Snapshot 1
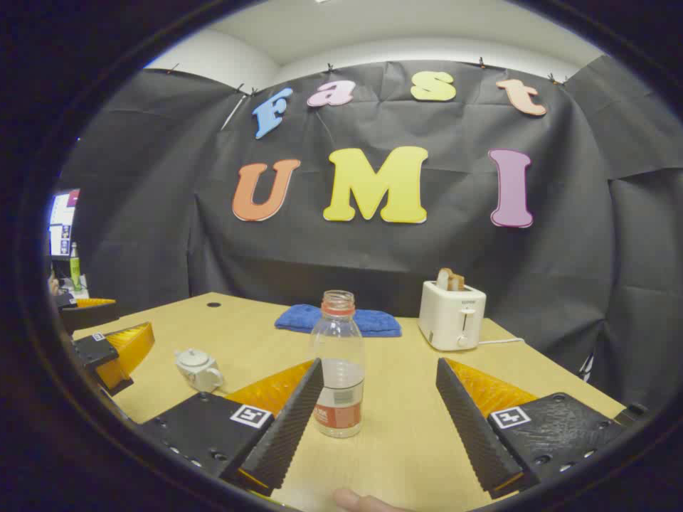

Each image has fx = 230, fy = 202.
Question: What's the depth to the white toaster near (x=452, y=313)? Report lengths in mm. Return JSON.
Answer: {"result_mm": 438}

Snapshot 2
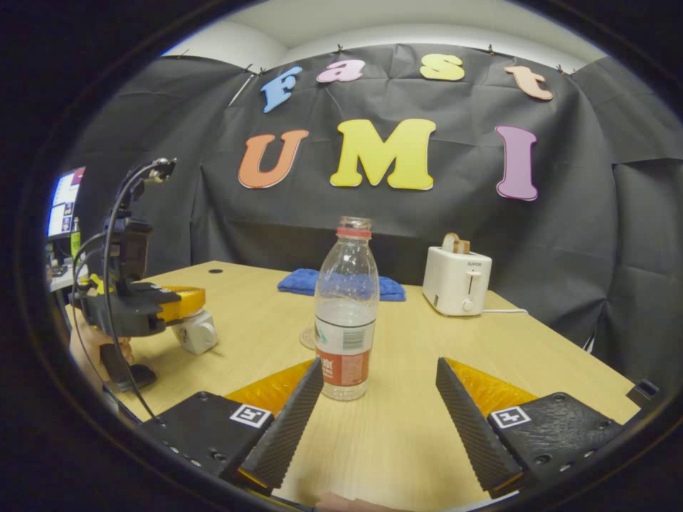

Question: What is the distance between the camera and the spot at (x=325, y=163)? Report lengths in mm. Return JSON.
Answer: {"result_mm": 768}

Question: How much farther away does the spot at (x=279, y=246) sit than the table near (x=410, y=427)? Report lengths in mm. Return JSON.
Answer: {"result_mm": 677}

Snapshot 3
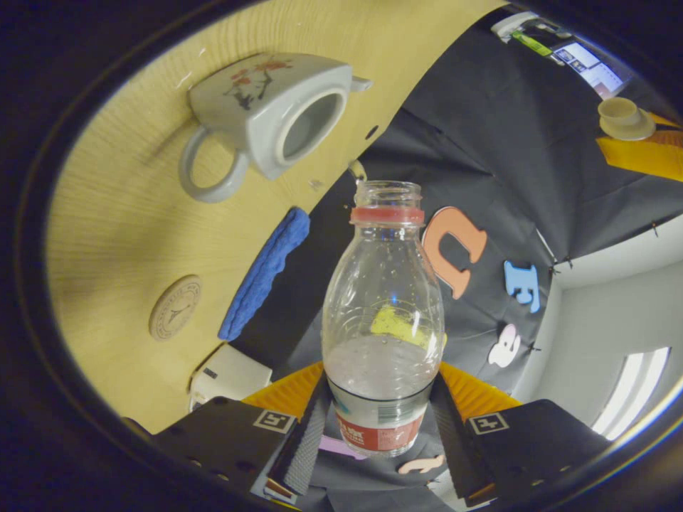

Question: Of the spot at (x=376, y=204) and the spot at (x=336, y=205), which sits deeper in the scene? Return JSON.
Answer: {"result": "spot at (x=336, y=205)"}

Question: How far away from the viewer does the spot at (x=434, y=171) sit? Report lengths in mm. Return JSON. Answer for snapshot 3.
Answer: {"result_mm": 762}

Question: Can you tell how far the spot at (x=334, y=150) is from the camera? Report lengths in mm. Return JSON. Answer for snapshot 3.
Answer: {"result_mm": 518}

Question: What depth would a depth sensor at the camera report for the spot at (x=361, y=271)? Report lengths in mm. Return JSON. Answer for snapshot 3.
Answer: {"result_mm": 97}

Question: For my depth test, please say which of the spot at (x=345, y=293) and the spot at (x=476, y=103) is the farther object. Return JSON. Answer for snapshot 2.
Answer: {"result": "spot at (x=476, y=103)"}

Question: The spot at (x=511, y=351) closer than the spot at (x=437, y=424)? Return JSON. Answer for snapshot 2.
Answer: {"result": false}

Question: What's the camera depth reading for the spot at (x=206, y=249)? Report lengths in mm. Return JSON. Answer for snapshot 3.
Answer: {"result_mm": 302}

